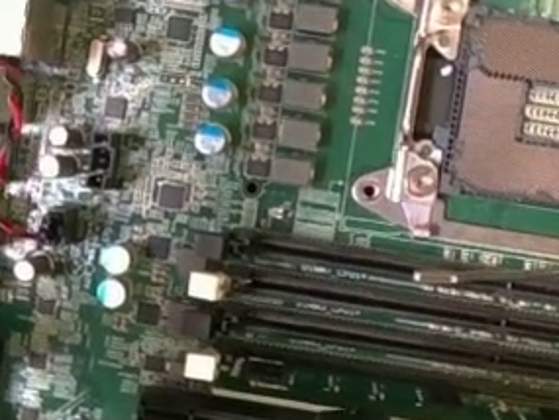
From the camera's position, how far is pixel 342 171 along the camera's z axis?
0.21 m

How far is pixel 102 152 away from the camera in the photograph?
0.21 metres

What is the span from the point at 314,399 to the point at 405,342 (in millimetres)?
36

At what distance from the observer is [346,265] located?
8.35 inches

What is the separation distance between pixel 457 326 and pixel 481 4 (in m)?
0.09

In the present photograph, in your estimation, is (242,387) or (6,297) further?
(6,297)

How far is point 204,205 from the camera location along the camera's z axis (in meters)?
0.22

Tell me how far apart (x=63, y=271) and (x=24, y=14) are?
0.07 m

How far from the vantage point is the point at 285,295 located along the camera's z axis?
0.21 meters

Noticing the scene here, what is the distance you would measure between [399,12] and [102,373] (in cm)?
13.0

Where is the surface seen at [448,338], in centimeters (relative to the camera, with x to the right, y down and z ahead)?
(4.6, 3.5, 21.4)

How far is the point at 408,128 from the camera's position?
205 millimetres

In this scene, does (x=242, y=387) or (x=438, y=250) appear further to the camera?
(x=438, y=250)

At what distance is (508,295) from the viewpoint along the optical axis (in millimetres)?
210

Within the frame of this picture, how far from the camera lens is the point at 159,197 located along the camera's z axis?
0.22 meters

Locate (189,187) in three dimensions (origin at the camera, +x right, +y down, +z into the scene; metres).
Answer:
(-0.025, -0.006, 0.215)

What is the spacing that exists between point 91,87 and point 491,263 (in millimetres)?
121

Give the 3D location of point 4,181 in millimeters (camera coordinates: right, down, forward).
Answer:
(-76, -8, 215)

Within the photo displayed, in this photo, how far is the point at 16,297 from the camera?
8.74 inches
